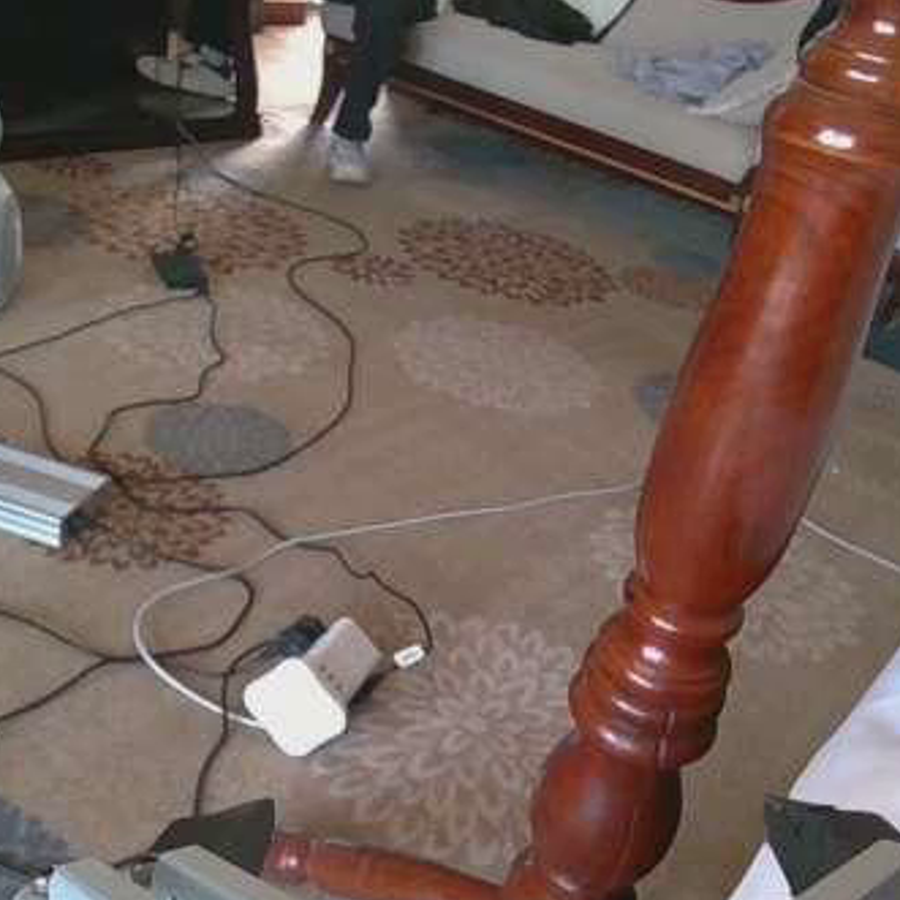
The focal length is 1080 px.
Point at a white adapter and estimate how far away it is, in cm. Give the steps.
Position in the image: (300, 697)
Edge pixels: (298, 659), (347, 727)
Apparent span = √((347 - 298)² + (727 - 659)²) = 84 px
Real span ≈ 9.6 cm
Depth = focal length × real span / apparent span = 1080 × 9.6 / 84 = 123.4 cm
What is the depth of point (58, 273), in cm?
219.4
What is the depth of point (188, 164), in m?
2.91
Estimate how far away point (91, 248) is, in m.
2.33
